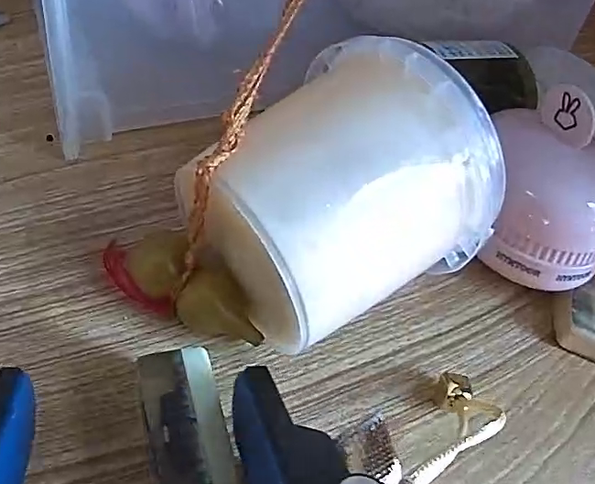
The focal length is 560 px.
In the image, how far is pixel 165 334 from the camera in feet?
0.48

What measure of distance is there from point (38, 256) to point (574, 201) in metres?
0.16

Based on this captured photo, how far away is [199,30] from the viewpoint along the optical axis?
0.16 meters

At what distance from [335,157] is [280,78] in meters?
0.09

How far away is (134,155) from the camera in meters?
0.18

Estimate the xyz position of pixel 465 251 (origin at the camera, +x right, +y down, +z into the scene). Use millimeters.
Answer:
(45, 2, 145)

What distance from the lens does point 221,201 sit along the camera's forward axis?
0.12 metres

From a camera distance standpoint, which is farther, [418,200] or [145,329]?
[145,329]

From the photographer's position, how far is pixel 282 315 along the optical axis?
124mm

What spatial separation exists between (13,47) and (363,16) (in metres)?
0.15

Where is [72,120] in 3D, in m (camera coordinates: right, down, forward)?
(-0.070, -0.039, 0.165)

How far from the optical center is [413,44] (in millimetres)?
136

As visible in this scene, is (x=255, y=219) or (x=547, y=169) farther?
(x=547, y=169)

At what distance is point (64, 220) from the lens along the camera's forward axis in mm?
162

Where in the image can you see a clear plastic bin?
(317, 34)

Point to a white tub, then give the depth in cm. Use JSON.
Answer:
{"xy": [344, 190], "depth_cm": 11.9}

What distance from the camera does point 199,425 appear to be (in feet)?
0.38

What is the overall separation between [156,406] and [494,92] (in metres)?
0.16

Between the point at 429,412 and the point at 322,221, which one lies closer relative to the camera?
the point at 322,221
